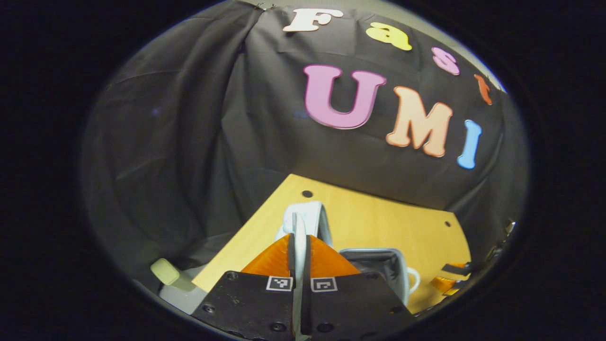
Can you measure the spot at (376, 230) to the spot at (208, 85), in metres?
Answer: About 0.974 metres apart.
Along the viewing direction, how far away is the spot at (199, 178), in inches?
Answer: The spot at (199, 178) sits about 24.4 inches away.
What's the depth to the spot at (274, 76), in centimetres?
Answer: Somewhere near 50.8 centimetres.
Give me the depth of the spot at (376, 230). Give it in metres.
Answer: 0.496 metres, roughly.
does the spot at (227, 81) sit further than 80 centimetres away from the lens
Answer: No
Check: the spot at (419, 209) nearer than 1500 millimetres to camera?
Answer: Yes
